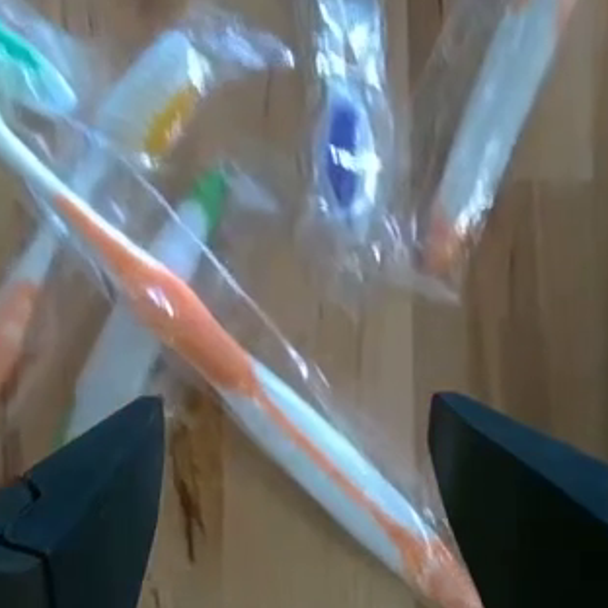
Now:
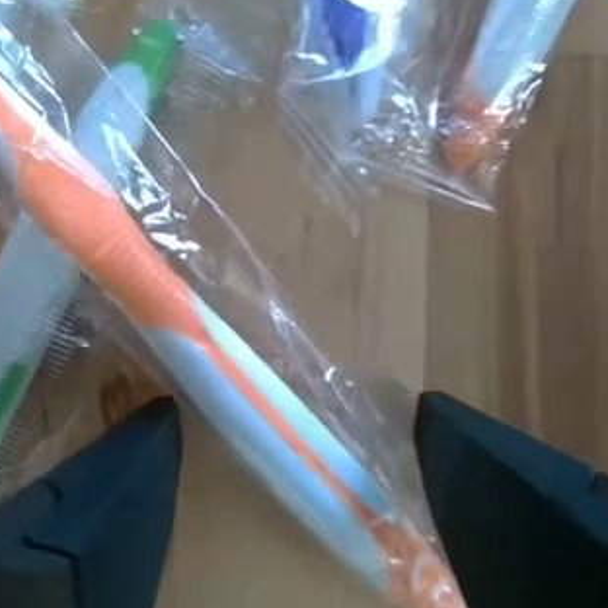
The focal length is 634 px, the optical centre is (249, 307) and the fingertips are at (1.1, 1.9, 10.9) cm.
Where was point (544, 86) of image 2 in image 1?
[496, 208]
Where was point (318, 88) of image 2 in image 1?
[324, 221]
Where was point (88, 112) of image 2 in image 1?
[160, 239]
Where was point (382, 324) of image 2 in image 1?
[380, 388]
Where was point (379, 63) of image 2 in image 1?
[366, 205]
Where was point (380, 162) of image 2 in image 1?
[373, 271]
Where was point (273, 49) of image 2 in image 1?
[293, 191]
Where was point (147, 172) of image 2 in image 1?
[203, 279]
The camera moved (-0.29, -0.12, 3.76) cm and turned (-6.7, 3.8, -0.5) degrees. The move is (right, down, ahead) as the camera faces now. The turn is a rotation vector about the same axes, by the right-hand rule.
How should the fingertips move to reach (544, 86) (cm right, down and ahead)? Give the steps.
Match in image 1: (496, 208)
Lens distortion: small
Corrected for the turn = (496, 208) rotated by (6.7, -3.8, 0.5) degrees = (455, 136)
Parallax in x = 455 − 544 = -89 px
Pixels from centre = 455 − 249 = 206 px
Depth = (focal length × move right − pixels from centre × move ahead) / parallax = (634 × (-0.29) − 206 × 3.76) / (-89) = (-183.86 − 774.56) / (-89) = -958.42 / (-89) = 10.8 cm
Right of the camera = (x − centre x) × depth / focal length = (544 − 249) × 10.8 / 634 = 5.0 cm
Down from the camera = (y − centre y) × depth / focal length = (86 − 307) × 10.8 / 634 = -3.8 cm
From the fingertips = (right, down, depth) − fingertips = (5.0, -3.8, 10.8) − (1.1, 1.9, 10.9) = (3.9, -5.7, -0.1) cm
Between the fingers? no
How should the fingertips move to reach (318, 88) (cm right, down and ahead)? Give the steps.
Match in image 1: (324, 221)
Lens distortion: small
Corrected for the turn = (324, 221) rotated by (6.7, -3.8, 0.5) degrees = (284, 145)
Parallax in y = 145 − 88 = 57 px
Pixels from centre = 145 − 307 = -162 px
Depth = (focal length × move down − pixels from centre × move ahead) / parallax = (634 × (-0.12) − (-162) × 3.76) / 57 = (-76.08 − (-609.12)) / 57 = 533.04 / 57 = 9.4 cm
Right of the camera = (x − centre x) × depth / focal length = (318 − 249) × 9.4 / 634 = 1.0 cm
Down from the camera = (y − centre y) × depth / focal length = (88 − 307) × 9.4 / 634 = -3.2 cm
From the fingertips = (right, down, depth) − fingertips = (1.0, -3.2, 9.4) − (1.1, 1.9, 10.9) = (-0.1, -5.1, -1.5) cm
Between the fingers? no
